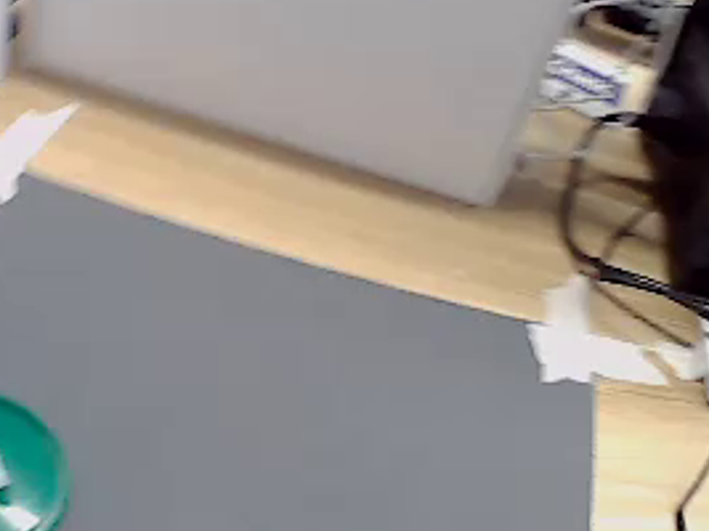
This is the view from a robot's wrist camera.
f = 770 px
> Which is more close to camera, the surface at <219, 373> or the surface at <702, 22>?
the surface at <219, 373>
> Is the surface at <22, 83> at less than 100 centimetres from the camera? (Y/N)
Y
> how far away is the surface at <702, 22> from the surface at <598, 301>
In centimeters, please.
about 22.3 centimetres
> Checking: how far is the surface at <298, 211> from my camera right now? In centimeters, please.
about 44.2 centimetres
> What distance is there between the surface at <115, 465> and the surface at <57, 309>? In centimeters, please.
about 9.5 centimetres
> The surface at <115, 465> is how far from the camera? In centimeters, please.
about 29.8 centimetres
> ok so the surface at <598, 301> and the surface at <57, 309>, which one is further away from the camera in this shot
the surface at <598, 301>
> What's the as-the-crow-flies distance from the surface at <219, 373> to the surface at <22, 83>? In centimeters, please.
about 26.7 centimetres
